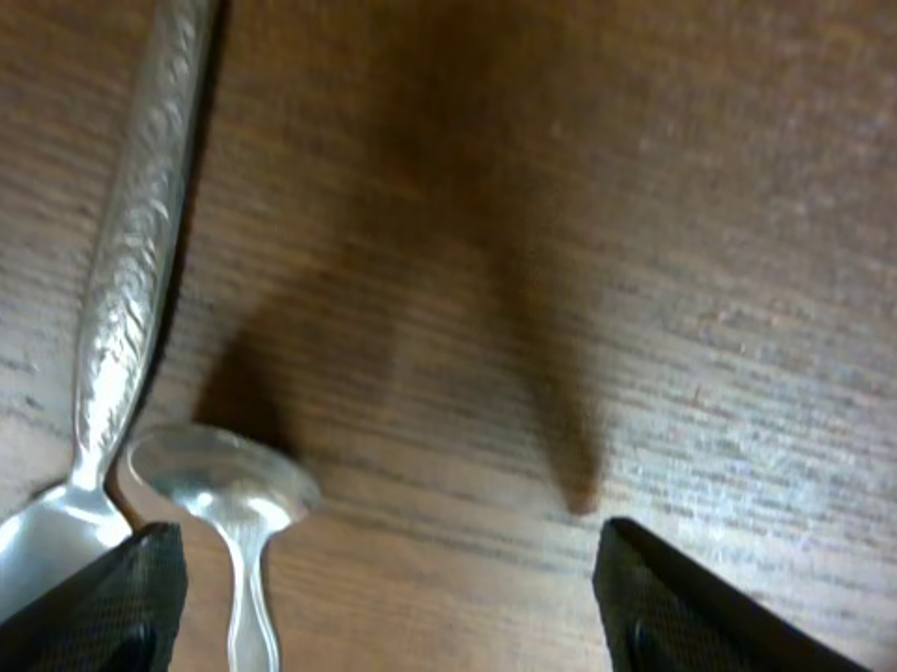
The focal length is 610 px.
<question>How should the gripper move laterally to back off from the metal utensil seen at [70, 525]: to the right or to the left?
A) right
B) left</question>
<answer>A</answer>
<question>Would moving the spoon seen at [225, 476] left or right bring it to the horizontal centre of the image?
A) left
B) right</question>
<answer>B</answer>
